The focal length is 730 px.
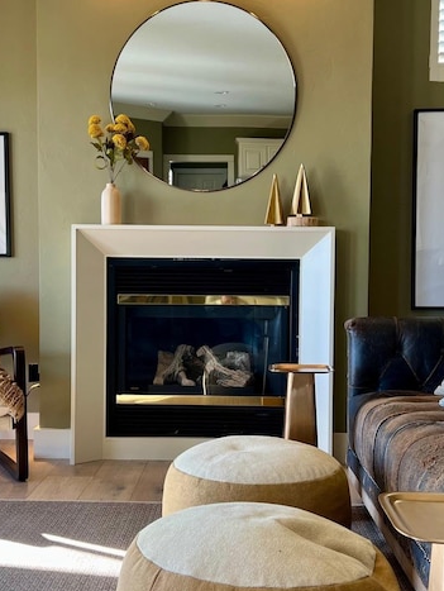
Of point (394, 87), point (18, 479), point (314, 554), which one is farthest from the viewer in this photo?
point (394, 87)

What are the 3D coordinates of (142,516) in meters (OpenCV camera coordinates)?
(-0.31, 0.85, 2.78)

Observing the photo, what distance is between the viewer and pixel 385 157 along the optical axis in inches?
159

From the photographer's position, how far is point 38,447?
3768mm

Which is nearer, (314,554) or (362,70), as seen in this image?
(314,554)

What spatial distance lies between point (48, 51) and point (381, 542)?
279 cm

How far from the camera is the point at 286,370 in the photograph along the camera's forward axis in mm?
2701

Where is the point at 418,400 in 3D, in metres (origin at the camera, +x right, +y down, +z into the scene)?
(0.71, 0.38, 2.64)

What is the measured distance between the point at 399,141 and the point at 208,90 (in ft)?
3.57

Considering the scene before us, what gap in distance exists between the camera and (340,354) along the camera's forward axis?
3.81m

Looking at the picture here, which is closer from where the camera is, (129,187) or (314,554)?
(314,554)

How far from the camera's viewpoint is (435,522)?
89 centimetres

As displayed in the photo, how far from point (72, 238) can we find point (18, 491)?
124 cm

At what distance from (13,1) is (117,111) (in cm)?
98

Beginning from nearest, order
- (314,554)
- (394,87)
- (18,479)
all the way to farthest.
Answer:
1. (314,554)
2. (18,479)
3. (394,87)

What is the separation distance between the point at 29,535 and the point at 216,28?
2.56 metres

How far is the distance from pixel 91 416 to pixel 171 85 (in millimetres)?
1738

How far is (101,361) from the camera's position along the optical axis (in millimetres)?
3743

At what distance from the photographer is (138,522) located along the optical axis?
2715mm

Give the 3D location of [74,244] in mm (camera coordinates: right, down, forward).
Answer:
(-730, -248, 3606)

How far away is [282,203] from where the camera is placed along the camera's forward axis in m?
3.75

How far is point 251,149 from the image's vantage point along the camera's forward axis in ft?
12.3
